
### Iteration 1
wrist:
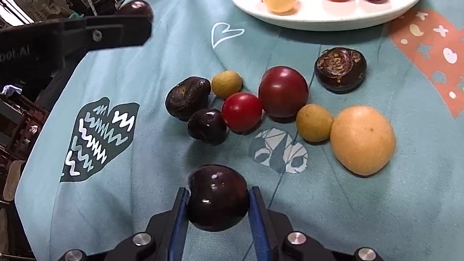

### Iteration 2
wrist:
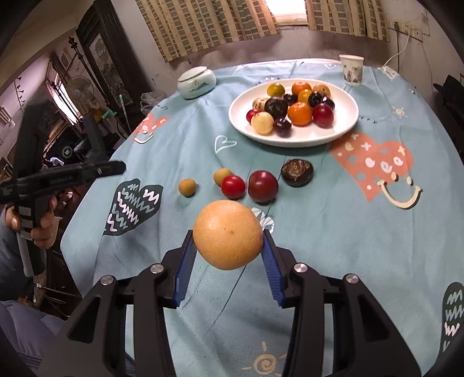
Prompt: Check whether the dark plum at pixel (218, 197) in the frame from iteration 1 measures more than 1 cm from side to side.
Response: Yes

